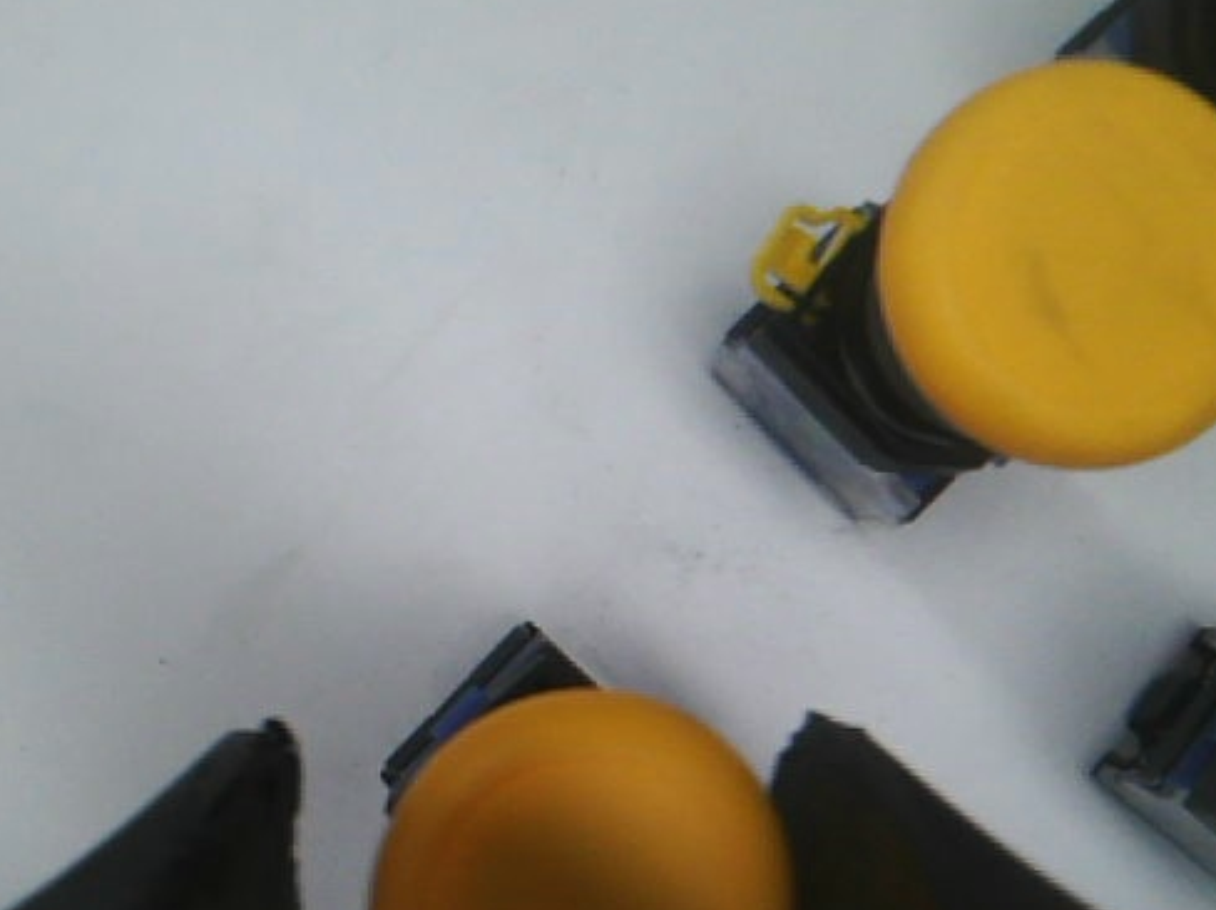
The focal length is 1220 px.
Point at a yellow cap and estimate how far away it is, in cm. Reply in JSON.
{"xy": [1087, 234], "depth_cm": 11.4}
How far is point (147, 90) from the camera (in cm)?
18.4
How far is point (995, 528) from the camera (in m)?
0.19
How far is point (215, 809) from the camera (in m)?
0.10
